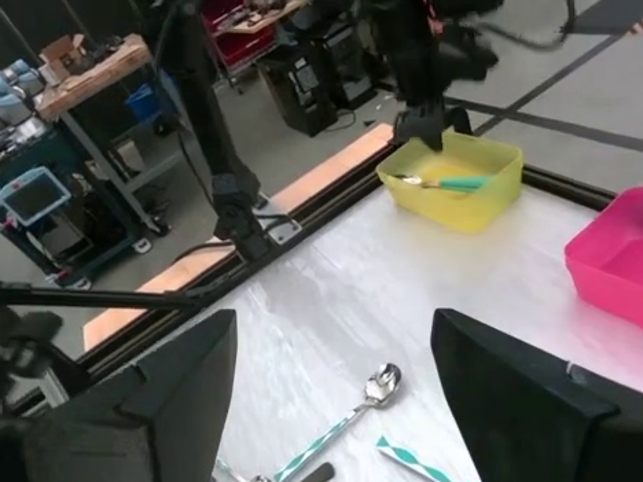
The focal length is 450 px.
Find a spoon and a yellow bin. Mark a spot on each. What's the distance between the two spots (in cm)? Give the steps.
Spoon: at (385, 382), depth ≈ 48.2 cm
Yellow bin: at (476, 157), depth ≈ 66.6 cm
Gap in the image plane ≈ 33.4 cm
Depth gap = 66.6 − 48.2 = 18.4 cm
Distance = √(gap in the image plane² + depth gap²) = √(33.4² + 18.4²) = 38.1 cm
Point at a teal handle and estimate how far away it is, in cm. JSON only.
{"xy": [293, 467], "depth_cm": 46.3}
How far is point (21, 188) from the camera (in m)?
2.37
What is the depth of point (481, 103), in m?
2.47
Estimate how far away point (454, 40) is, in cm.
51.0
